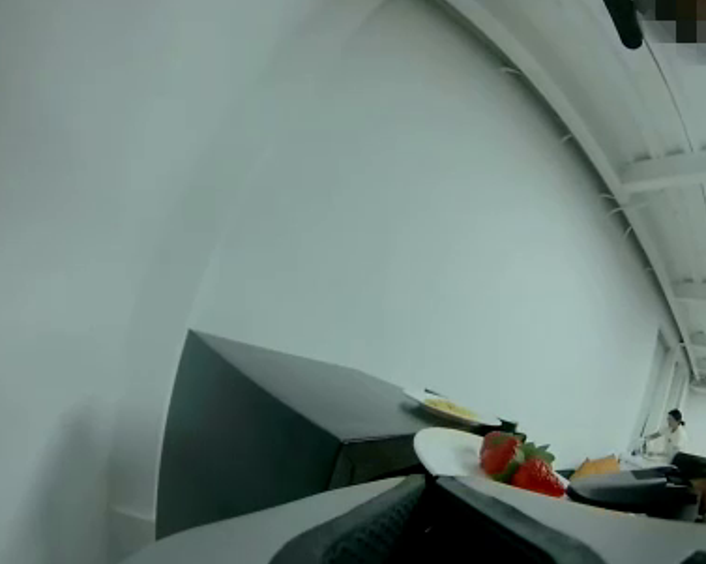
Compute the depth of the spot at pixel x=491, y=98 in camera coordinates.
47.3 in

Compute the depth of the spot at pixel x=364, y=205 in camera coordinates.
38.2 in

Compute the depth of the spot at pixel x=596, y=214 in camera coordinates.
58.6 in

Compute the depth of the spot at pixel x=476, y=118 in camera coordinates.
45.7 in

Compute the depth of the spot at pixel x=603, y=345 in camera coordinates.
59.1 in

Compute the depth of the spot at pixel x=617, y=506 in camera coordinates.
4.0 in

